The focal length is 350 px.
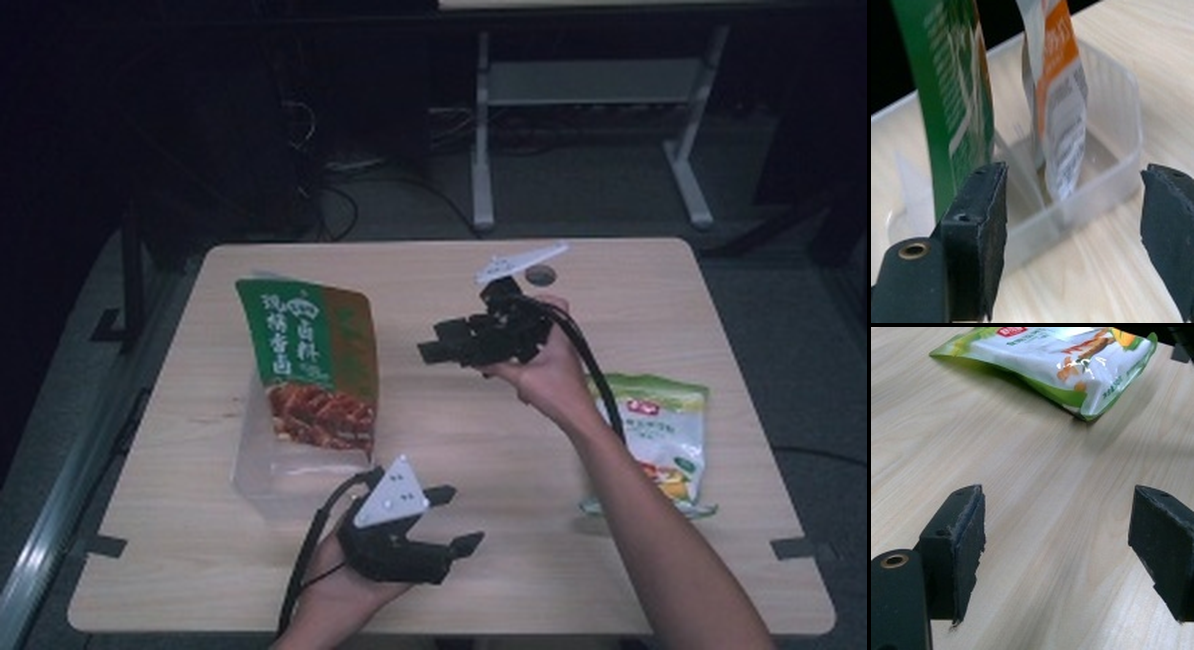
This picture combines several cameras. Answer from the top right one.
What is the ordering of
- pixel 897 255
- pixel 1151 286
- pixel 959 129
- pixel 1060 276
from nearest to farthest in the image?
pixel 897 255, pixel 959 129, pixel 1151 286, pixel 1060 276

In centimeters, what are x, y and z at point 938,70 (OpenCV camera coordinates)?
(-3.7, -3.6, 14.1)

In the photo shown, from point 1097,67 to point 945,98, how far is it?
152mm

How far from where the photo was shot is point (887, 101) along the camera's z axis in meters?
0.917

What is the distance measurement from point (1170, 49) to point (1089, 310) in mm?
288

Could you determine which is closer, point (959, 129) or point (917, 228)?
point (959, 129)

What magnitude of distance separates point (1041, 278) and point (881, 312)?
0.209 metres

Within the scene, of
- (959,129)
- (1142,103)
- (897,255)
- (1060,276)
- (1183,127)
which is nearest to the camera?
(897,255)

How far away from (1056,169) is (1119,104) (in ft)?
0.228

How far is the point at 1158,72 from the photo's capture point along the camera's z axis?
14.17 inches

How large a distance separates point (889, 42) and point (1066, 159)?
717 mm

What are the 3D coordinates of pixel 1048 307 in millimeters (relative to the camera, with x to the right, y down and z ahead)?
(11, 99, 237)

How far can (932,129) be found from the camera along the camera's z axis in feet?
0.493

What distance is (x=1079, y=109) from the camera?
25.0 centimetres

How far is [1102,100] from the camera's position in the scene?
0.286 meters

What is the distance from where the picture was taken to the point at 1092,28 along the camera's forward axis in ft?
1.506

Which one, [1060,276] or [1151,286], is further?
[1060,276]

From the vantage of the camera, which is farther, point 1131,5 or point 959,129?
point 1131,5

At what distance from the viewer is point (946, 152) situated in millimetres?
160

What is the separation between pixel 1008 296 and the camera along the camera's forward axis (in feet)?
0.826

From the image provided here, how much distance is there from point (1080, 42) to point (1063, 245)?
156 mm

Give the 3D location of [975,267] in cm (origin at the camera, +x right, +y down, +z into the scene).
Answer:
(-1.1, 2.1, 7.2)

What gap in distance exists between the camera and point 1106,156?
1.007 ft
